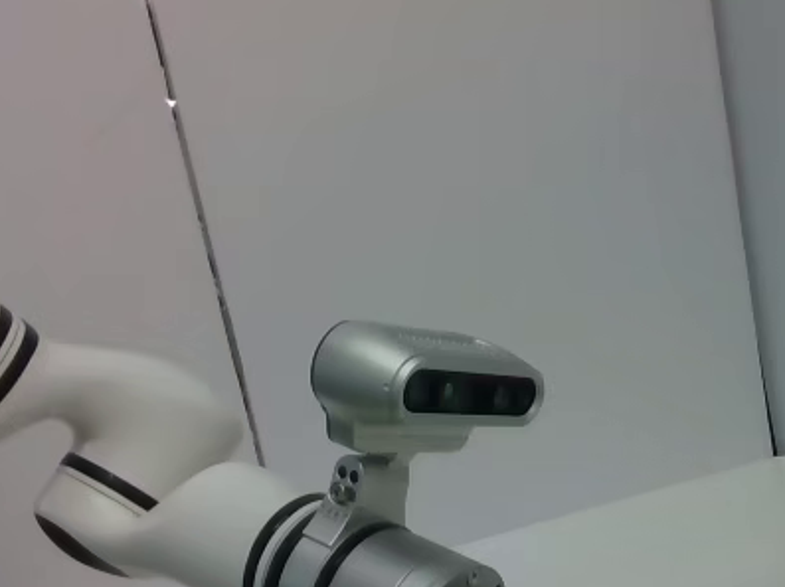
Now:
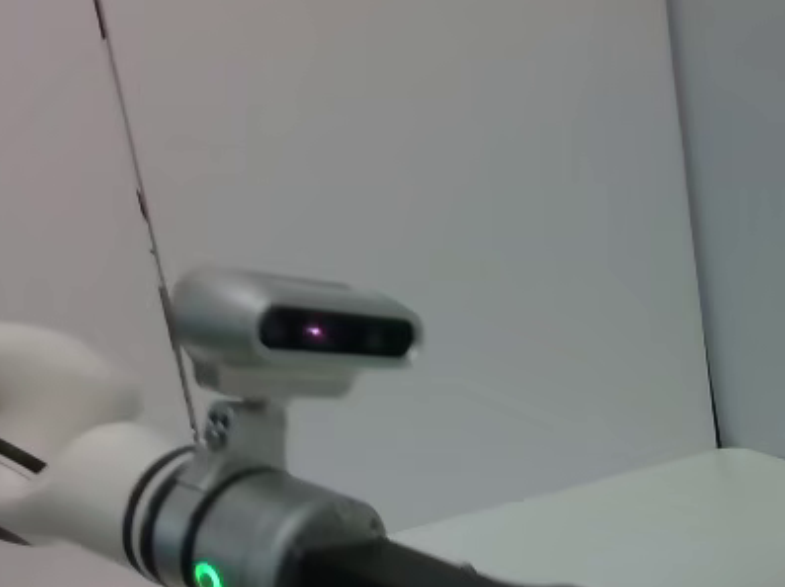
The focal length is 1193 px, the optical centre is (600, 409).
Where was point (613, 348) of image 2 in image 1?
[667, 359]
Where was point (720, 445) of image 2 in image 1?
[776, 452]
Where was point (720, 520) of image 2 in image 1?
[781, 528]
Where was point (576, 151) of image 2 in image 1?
[626, 163]
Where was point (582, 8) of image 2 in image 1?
[629, 22]
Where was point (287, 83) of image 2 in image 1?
[341, 106]
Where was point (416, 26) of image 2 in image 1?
[465, 45]
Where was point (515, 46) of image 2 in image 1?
[563, 61]
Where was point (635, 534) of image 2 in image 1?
[695, 544]
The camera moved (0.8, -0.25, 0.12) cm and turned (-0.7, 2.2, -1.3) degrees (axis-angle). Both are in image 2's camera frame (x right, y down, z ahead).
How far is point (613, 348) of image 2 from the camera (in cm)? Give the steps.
Same point in image 1: (667, 359)
Lens distortion: small
Corrected for the turn = (667, 359) rotated by (0.7, -2.2, 1.3) degrees = (622, 345)
Parallax in x = 622 - 613 = 9 px, too small to triangulate
Estimated depth ~ 94.0 cm
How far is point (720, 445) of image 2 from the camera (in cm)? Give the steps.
Same point in image 1: (776, 452)
Lens distortion: small
Corrected for the turn = (776, 452) rotated by (0.7, -2.2, 1.3) degrees = (729, 441)
Parallax in x = 729 - 720 = 9 px, too small to triangulate
Estimated depth ~ 100.4 cm
